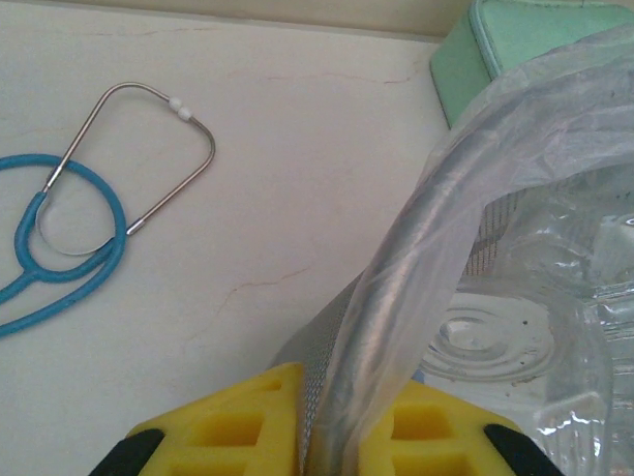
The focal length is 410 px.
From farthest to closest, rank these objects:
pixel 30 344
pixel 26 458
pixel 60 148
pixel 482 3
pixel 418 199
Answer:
1. pixel 482 3
2. pixel 60 148
3. pixel 30 344
4. pixel 26 458
5. pixel 418 199

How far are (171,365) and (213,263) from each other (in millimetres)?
87

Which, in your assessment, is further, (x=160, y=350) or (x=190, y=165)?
(x=190, y=165)

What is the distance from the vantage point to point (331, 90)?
0.44 meters

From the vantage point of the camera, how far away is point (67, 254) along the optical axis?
12.39 inches

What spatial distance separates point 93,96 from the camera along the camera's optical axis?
1.200ft

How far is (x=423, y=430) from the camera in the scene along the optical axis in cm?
7.2

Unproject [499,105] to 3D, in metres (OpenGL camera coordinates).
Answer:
(0.044, 0.032, -0.097)

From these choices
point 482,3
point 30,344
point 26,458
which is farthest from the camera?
point 482,3

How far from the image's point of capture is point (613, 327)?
221mm

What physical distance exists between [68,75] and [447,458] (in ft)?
1.42

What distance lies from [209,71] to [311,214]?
180 millimetres

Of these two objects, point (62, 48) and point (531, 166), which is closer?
point (531, 166)

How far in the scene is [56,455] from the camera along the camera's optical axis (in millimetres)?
276

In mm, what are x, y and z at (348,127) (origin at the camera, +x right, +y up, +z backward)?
(33, 117, -432)

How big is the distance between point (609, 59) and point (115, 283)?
1.084 feet

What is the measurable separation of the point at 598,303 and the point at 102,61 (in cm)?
43.9

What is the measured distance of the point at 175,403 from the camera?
0.30 metres

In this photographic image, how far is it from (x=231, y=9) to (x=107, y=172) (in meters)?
0.24

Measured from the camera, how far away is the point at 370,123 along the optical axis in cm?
44.2

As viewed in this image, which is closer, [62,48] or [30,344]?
[30,344]

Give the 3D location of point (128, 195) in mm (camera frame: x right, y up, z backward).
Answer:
(-161, 37, -345)

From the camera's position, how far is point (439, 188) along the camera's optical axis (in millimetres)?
84
